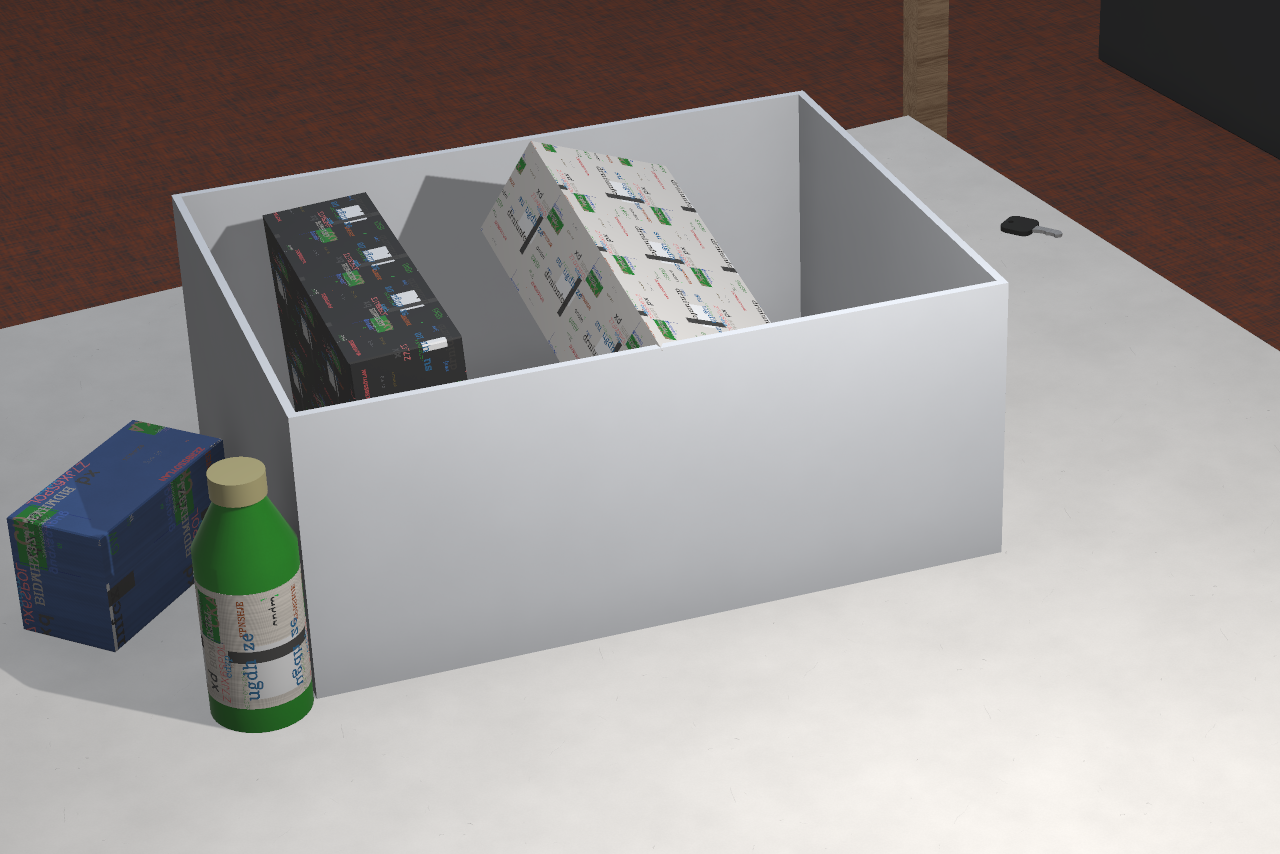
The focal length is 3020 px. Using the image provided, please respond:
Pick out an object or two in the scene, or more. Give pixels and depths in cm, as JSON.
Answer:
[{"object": "bottle", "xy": [250, 604], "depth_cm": 154.5}]

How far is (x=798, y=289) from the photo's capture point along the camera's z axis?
6.385ft

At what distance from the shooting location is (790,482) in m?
1.648

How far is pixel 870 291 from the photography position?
1.826 meters

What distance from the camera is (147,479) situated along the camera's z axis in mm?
1676

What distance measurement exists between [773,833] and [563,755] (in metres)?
0.128

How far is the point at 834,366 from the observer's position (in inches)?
63.92

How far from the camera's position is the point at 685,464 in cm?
162.0

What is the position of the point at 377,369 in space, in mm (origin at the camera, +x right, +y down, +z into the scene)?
(-139, -30, 1596)

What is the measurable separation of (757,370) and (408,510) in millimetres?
200

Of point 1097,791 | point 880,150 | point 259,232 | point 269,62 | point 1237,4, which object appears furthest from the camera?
point 269,62

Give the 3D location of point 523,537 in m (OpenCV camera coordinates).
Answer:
(-0.062, 0.059, 1.607)

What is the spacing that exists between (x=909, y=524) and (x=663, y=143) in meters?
0.321

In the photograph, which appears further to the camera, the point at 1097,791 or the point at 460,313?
the point at 460,313

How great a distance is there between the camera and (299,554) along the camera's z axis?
61.99 inches

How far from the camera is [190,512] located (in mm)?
1699

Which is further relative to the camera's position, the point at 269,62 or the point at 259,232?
the point at 269,62

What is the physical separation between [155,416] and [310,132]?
7.355ft
